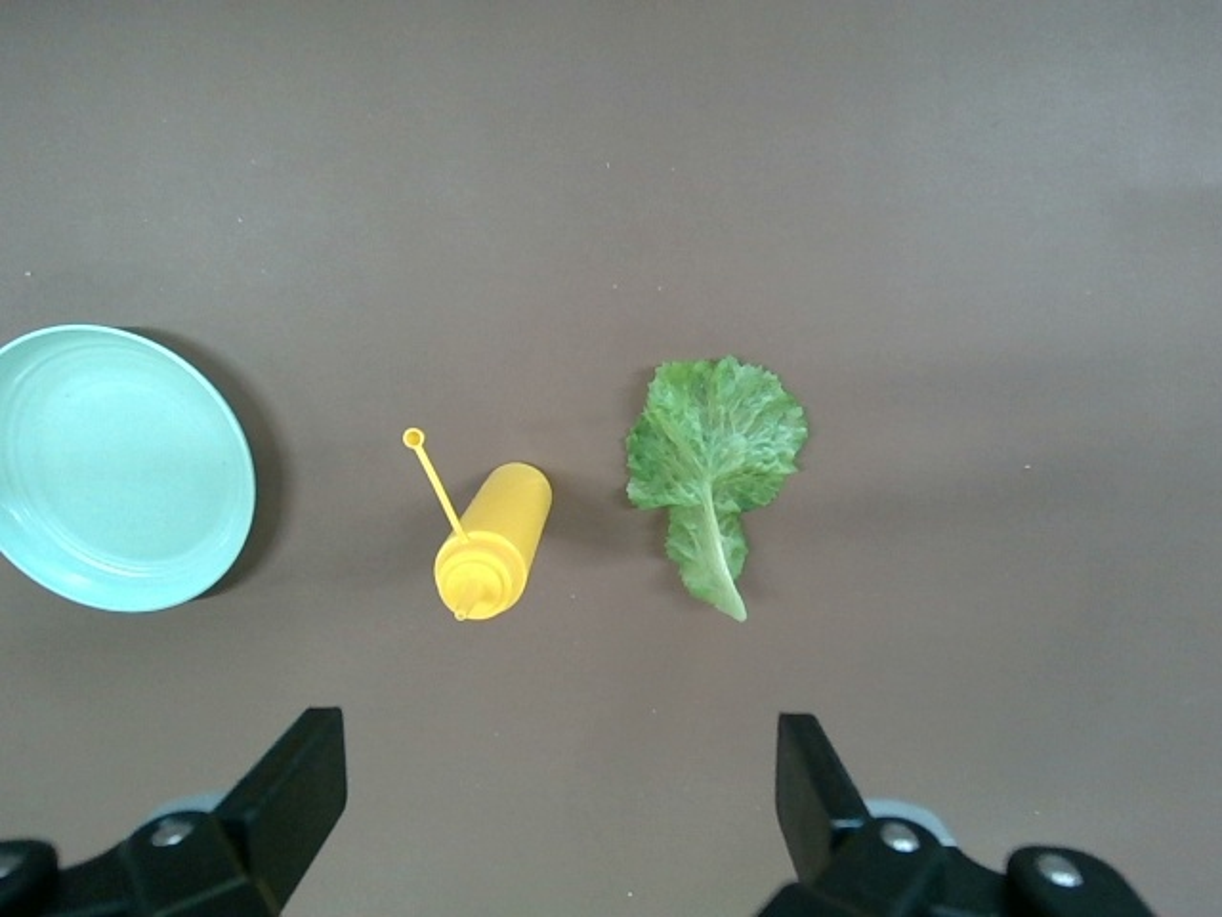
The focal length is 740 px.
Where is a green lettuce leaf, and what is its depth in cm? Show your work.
Pixel: (718, 434)
Opposite edges: (674, 561), (743, 364)
Apparent size = √((743 - 674)² + (561 - 364)²) = 209 px
Physical size ≈ 13.9 cm
Depth = focal length × physical size / apparent size = 740 × 13.9 / 209 = 49.2 cm
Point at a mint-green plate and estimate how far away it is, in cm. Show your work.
Pixel: (125, 453)
Opposite edges: (127, 333), (127, 610)
Apparent size = 610 - 333 = 277 px
Physical size ≈ 19.5 cm
Depth = focal length × physical size / apparent size = 740 × 19.5 / 277 = 52.1 cm
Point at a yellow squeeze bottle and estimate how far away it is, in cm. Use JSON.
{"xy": [482, 568], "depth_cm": 36.2}
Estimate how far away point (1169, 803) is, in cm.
56.5
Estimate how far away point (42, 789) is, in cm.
58.3
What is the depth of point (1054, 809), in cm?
56.8
